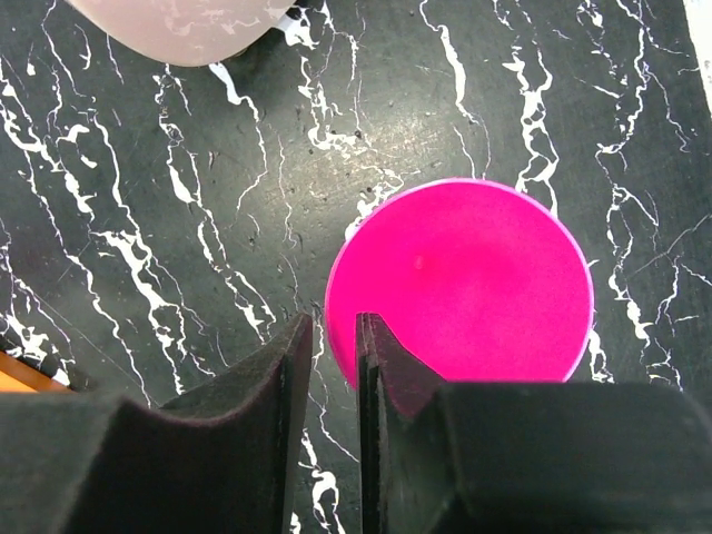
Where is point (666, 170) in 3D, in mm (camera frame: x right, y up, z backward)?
(206, 67, -288)

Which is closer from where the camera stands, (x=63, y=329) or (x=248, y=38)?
(x=248, y=38)

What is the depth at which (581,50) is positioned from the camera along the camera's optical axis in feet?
0.91

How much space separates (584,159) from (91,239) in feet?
1.11

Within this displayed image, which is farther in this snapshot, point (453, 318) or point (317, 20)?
point (317, 20)

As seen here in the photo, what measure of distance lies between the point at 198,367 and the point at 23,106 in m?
0.21

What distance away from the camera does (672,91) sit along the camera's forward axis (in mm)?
280

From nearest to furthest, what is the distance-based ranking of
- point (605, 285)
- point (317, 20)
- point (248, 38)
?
point (248, 38) → point (317, 20) → point (605, 285)

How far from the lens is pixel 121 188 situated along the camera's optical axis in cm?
29.5

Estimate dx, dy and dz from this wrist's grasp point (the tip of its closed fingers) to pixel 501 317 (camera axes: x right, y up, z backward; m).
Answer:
(0.063, -0.001, -0.017)

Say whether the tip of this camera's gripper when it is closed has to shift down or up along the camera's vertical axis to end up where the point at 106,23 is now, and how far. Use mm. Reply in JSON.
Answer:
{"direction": "up", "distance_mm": 103}

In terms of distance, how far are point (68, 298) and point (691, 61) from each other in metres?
0.45

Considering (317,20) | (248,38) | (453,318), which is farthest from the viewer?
(317,20)

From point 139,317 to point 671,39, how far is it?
1.308ft

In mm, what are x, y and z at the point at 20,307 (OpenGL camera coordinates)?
(-240, -26, -309)

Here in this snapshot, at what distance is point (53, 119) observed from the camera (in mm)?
289

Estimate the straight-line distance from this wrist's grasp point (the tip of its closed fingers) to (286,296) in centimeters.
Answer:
16.1

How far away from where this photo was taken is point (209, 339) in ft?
1.02

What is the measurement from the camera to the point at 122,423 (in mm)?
32

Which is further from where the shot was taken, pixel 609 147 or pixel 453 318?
pixel 609 147

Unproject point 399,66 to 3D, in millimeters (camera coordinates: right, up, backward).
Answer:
(28, 132, -280)

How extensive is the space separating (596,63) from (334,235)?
0.20 m

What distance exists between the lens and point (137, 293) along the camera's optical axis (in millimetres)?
306

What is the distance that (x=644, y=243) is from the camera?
0.29 m

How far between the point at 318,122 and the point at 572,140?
0.17m

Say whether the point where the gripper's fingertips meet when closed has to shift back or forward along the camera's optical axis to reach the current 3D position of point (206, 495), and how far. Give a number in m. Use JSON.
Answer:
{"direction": "back", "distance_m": 0.103}

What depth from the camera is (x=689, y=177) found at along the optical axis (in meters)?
0.29
